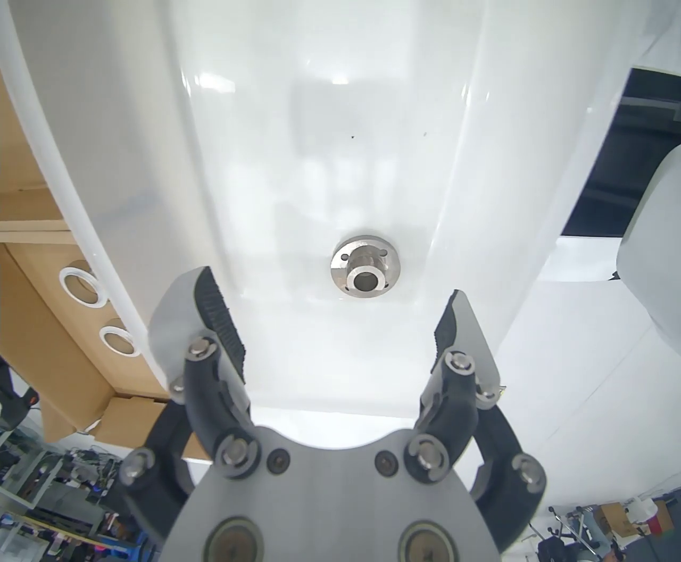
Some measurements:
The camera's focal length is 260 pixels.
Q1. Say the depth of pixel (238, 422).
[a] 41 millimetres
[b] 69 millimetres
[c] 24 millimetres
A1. b

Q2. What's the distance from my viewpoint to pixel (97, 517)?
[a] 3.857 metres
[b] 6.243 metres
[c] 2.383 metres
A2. c

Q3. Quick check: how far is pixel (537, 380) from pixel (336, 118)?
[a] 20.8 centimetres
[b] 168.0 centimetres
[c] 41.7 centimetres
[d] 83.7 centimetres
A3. b

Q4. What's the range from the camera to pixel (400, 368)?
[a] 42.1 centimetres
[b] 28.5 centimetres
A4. b

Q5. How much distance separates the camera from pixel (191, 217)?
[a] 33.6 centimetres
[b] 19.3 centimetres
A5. b

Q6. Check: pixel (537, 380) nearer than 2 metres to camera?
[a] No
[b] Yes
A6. b

